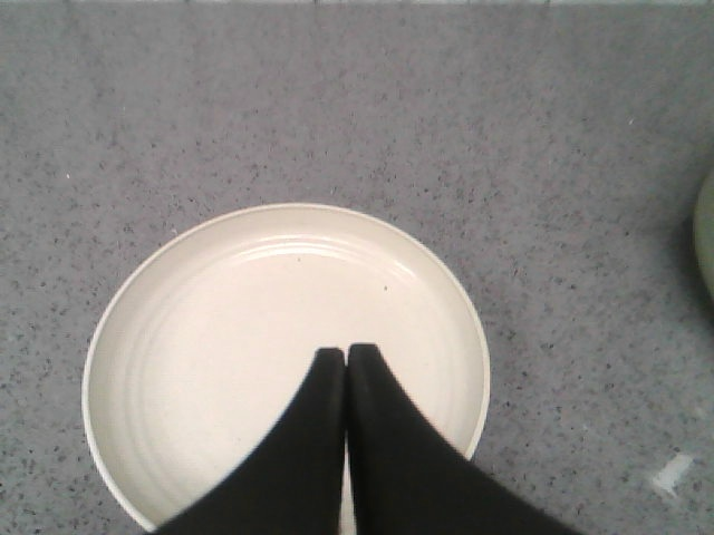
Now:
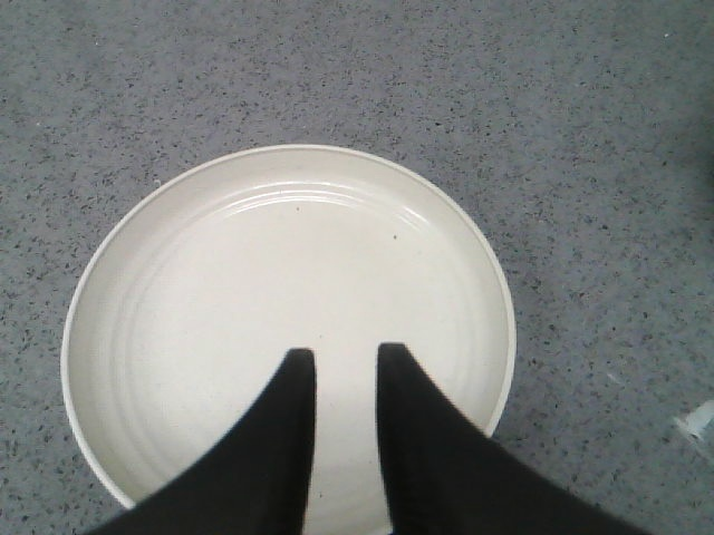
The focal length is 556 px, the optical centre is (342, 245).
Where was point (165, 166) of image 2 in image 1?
[181, 218]
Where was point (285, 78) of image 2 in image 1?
[291, 145]
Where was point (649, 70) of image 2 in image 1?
[615, 152]
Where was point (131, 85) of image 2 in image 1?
[153, 145]
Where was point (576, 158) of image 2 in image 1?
[548, 225]
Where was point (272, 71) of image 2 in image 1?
[281, 139]
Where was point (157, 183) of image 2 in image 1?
[174, 232]
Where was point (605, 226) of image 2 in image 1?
[573, 286]
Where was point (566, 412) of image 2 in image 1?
[535, 451]
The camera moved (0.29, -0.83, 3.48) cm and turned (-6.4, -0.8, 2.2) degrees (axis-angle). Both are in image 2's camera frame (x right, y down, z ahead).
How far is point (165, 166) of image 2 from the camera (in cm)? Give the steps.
Match in image 1: (181, 218)
Lens distortion: small
Corrected for the turn = (181, 218) rotated by (6.4, 0.8, -2.2) degrees = (186, 162)
Parallax in x = 186 - 165 = 21 px
Pixels from centre = 186 - 342 = -156 px
Depth = (focal length × move right - pixels from centre × move ahead) / parallax = (556 × 0.29 - (-156) × 3.48) / 21 = (161.24 - (-542.88)) / 21 = 704.12 / 21 = 33.5 cm
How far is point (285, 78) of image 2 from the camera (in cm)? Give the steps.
Match in image 1: (291, 145)
Lens distortion: small
Corrected for the turn = (291, 145) rotated by (6.4, 0.8, -2.2) degrees = (292, 81)
Parallax in x = 292 - 285 = 7 px, too small to triangulate
Estimated depth ≈ 38.3 cm
